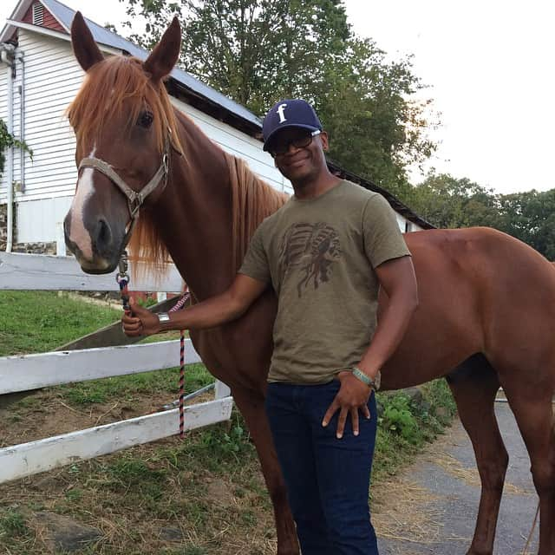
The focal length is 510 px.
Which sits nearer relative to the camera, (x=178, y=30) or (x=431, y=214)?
(x=178, y=30)

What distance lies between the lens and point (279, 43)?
2306 centimetres

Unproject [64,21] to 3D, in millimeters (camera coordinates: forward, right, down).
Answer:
(12523, -5239, -6306)

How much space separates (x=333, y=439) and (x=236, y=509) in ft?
6.31

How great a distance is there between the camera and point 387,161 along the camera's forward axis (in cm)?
2258

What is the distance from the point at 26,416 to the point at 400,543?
8.78ft

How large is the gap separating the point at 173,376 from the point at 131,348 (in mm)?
1662

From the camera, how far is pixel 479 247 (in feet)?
8.96

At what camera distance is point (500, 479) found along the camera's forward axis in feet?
10.2

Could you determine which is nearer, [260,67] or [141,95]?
[141,95]

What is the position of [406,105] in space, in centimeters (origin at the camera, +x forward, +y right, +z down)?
(2222, 562, -752)

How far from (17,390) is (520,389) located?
2663 mm

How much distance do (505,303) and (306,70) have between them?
22588 millimetres

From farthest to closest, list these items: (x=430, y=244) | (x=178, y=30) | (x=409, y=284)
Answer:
1. (x=430, y=244)
2. (x=178, y=30)
3. (x=409, y=284)

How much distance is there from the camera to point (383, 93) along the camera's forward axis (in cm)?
2172

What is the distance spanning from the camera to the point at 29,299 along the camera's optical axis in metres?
7.82

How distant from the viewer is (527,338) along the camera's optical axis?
2.59 metres

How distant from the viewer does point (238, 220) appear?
2201mm

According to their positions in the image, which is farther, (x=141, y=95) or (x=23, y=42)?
(x=23, y=42)

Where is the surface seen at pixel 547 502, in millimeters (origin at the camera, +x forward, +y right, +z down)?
(2711, 1439, 1199)

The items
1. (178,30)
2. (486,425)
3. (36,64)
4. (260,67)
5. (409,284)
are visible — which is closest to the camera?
(409,284)

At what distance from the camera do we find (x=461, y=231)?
9.34 feet

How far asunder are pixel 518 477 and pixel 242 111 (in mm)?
13258
